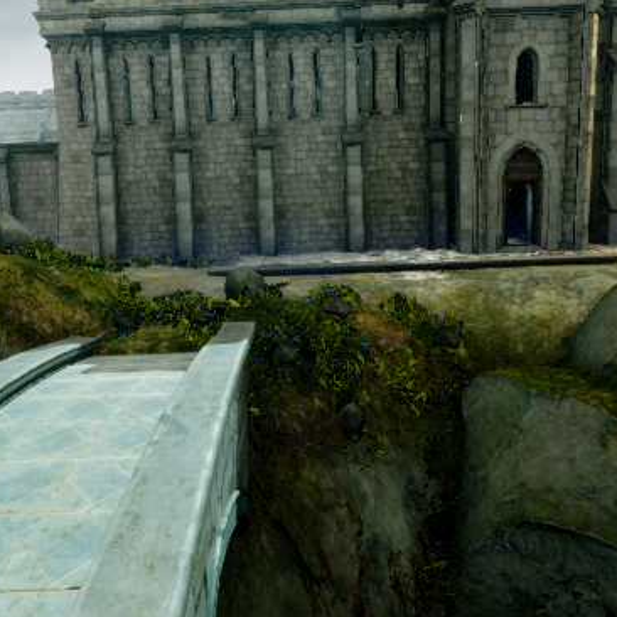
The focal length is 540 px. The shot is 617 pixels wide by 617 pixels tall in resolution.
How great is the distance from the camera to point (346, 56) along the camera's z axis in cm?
1981

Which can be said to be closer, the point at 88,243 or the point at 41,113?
the point at 88,243

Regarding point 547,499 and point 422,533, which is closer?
point 547,499

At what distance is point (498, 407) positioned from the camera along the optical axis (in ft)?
38.9

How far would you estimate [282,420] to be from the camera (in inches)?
460

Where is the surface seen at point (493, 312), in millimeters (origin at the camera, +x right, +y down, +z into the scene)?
(4852, 42, 14664)

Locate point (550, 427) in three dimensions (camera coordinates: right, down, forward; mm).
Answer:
(4542, 2186, 10750)

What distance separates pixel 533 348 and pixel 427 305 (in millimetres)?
2756

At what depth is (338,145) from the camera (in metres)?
20.8

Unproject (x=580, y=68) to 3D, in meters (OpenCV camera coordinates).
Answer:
(9.28, -8.27, 18.26)

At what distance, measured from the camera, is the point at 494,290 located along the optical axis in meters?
15.3

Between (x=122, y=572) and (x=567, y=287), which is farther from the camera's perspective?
(x=567, y=287)

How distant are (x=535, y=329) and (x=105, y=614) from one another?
12.6 m

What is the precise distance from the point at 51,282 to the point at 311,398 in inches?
250

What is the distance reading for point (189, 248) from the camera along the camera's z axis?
2070cm

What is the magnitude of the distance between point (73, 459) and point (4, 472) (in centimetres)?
68

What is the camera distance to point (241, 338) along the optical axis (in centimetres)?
1016

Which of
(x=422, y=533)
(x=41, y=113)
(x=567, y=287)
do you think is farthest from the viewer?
(x=41, y=113)

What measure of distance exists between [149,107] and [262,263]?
7833mm

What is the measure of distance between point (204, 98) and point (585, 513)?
17872 mm

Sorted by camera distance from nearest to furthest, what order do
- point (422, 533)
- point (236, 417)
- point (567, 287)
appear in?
point (236, 417)
point (422, 533)
point (567, 287)

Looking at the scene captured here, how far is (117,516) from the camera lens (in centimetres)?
449

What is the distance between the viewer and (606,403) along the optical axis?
34.0 ft
